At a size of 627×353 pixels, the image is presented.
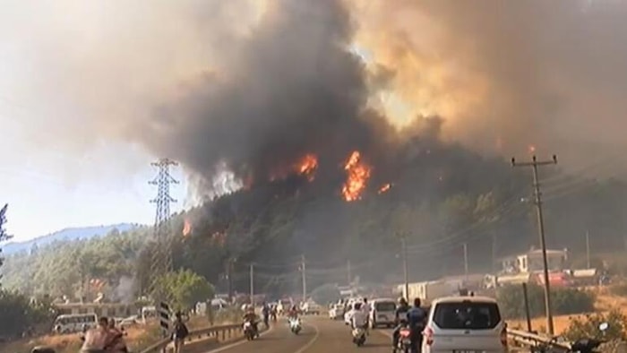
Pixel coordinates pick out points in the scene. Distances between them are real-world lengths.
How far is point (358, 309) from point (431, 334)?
27.4 m

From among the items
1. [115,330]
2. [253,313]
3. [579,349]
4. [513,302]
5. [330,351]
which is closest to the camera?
[579,349]

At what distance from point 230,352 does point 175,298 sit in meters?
42.7

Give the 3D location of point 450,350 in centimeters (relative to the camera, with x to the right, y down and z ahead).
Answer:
(293, 374, 1741)

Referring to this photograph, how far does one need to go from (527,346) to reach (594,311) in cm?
3317

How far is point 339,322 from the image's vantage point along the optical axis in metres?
70.3

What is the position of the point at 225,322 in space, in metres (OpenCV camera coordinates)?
(-6.35, 10.48, 58.38)

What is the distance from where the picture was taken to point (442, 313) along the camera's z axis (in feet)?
58.7

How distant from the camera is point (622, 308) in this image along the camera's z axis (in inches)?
2219

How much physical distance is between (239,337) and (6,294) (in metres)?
15.1

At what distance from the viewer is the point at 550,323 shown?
39250mm

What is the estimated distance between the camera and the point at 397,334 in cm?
2597

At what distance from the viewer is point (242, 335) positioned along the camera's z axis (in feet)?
167

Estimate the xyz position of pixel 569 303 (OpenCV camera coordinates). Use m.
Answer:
(19.20, 9.52, 60.88)

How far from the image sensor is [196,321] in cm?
5678

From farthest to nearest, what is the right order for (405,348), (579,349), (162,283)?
(162,283) > (405,348) > (579,349)

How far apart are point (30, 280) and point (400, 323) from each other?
5682cm

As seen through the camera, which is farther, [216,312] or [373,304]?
[216,312]

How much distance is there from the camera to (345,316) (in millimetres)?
65438

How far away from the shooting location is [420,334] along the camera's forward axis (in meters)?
22.8

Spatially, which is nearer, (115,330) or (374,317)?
(115,330)

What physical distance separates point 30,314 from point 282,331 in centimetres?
2041
